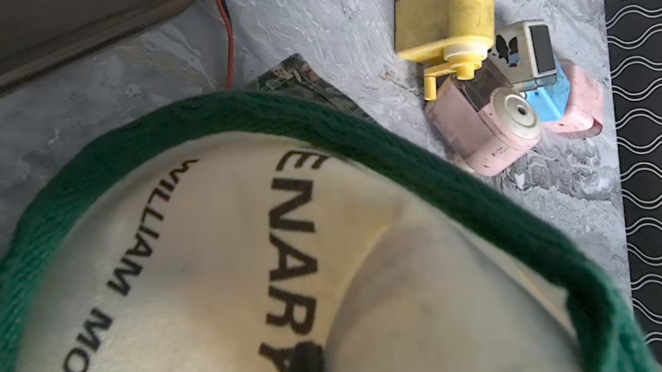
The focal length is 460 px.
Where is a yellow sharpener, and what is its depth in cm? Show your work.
Pixel: (445, 31)
Edge pixels: (394, 35), (494, 32)
Span in the image = sqrt((494 - 394)^2 + (35 - 32)^2) = 100 px
True span: about 8.7 cm
Distance = focal length * true span / span in the image = 460 * 8.7 / 100 = 40.0 cm
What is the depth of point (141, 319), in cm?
12.2
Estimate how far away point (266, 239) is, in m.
0.12
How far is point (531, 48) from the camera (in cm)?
41.2
